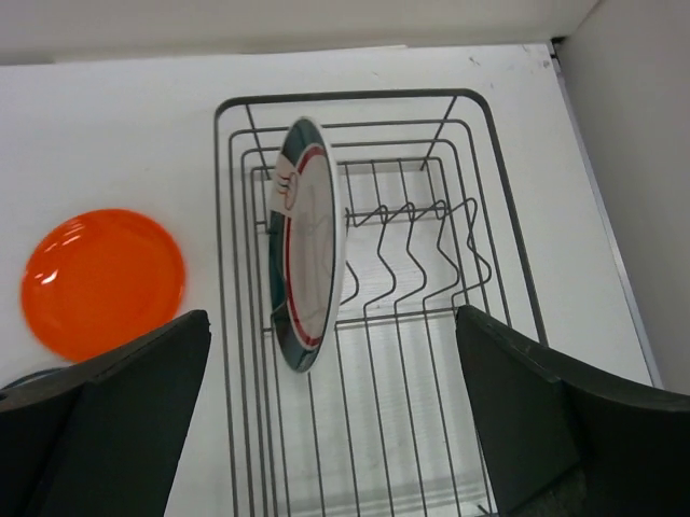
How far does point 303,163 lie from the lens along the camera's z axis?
0.353 metres

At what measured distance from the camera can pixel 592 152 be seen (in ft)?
1.872

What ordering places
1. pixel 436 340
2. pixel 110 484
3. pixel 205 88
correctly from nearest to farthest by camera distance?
1. pixel 110 484
2. pixel 436 340
3. pixel 205 88

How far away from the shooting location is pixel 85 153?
45.6 cm

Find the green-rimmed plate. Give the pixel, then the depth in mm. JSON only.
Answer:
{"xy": [307, 242], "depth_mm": 355}

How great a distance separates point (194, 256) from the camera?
1.436 ft

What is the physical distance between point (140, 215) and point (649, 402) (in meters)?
0.451

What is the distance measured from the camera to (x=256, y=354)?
0.417 metres

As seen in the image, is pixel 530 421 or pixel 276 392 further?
pixel 276 392

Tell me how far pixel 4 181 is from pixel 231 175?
231 millimetres

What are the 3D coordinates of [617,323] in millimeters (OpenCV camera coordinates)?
(299, 69, 468)

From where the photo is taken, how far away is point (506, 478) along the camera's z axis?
102 millimetres

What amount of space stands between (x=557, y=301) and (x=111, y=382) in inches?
18.65

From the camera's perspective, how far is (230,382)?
1.343 ft

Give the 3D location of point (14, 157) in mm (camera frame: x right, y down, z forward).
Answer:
(-352, -110, 446)

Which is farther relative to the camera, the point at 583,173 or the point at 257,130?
the point at 583,173

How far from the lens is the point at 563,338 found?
0.457 m

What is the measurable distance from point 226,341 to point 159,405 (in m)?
0.321

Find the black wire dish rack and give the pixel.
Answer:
(345, 98)
